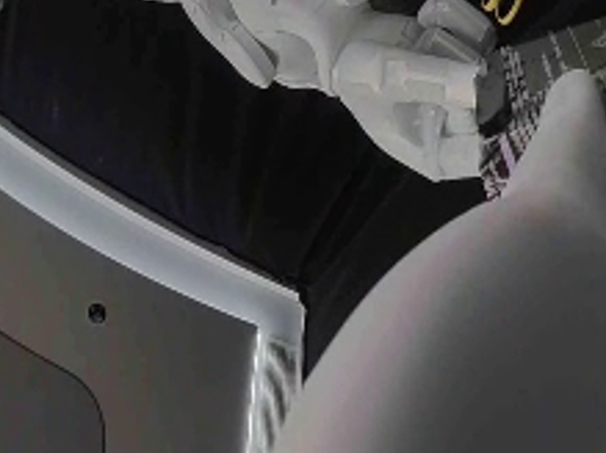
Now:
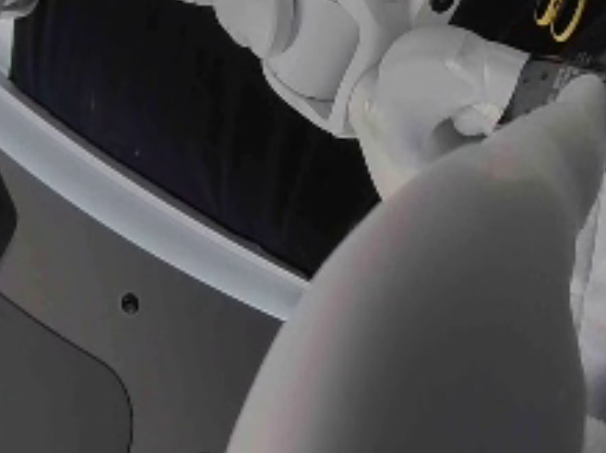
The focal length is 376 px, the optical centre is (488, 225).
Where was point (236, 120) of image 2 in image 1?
[197, 120]
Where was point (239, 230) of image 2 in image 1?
[204, 233]
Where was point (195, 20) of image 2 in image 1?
[151, 20]
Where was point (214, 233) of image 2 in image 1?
[179, 237]
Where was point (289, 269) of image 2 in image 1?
[255, 271]
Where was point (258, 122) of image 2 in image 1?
[220, 122]
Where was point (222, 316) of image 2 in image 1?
[191, 320]
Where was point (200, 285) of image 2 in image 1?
[167, 291]
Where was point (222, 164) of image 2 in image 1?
[185, 166]
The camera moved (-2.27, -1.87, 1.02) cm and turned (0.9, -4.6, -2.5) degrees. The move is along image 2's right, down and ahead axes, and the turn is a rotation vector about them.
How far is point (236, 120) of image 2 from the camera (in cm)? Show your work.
Match in image 1: (197, 120)
Lens distortion: too large to triangulate
Depth by eye: about 118.1 cm
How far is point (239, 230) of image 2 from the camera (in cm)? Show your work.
Match in image 1: (204, 233)
Lens distortion: too large to triangulate
Depth by eye: about 146.7 cm
